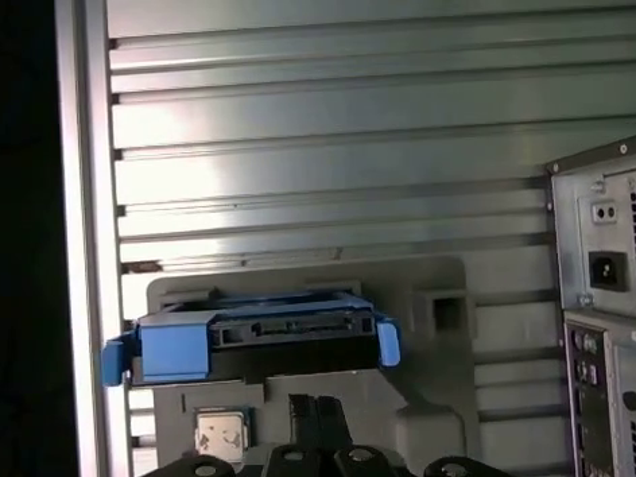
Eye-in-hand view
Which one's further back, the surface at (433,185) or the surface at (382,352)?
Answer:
surface at (433,185)
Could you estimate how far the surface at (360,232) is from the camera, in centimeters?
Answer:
37.4
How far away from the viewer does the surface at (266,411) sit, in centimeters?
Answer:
35.7
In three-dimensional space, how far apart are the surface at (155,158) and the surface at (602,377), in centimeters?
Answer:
31.7
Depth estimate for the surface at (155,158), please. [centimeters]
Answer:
36.3
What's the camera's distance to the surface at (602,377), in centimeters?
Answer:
33.2
